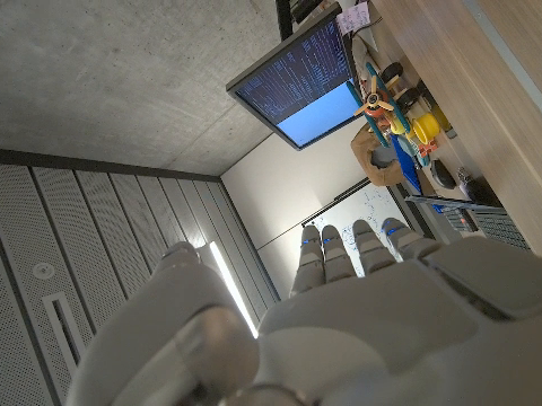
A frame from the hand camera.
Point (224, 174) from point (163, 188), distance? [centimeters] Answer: 89.0 cm
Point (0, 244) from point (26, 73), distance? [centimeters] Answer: 64.7 cm
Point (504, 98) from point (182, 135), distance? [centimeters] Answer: 190.0 cm
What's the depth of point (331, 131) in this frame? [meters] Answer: 1.239 m
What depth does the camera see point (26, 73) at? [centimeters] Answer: 106.9 cm
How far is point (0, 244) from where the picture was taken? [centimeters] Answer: 109.8 cm
